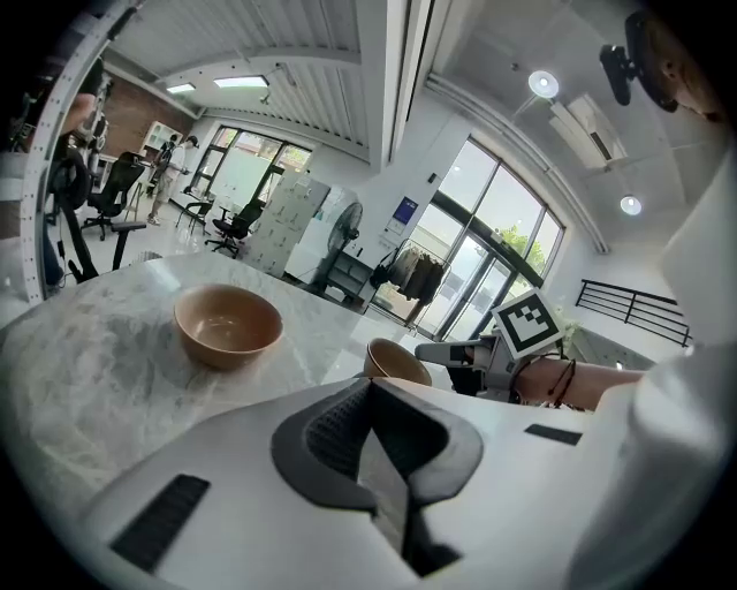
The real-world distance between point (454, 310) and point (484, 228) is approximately 1.87 metres.
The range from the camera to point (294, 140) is 2.79 metres.
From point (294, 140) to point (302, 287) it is 3.23 metres.
